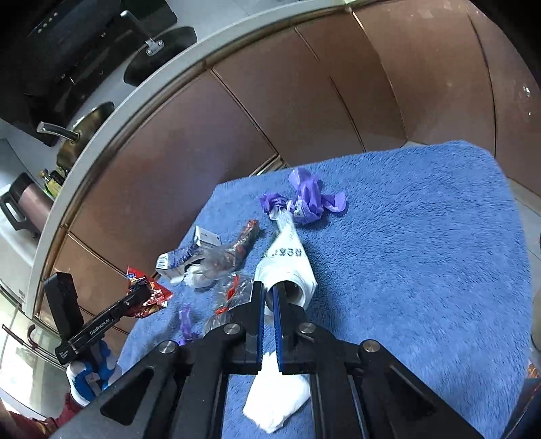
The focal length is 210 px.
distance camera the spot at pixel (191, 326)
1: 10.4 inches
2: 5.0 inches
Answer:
1
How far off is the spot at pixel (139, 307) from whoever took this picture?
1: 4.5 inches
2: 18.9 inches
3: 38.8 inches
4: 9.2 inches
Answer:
4
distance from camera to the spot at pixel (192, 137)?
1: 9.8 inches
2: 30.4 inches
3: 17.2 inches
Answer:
3
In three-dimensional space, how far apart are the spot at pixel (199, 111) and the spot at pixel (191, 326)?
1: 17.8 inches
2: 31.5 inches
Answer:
1
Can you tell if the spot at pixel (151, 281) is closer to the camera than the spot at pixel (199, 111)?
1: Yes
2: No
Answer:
1
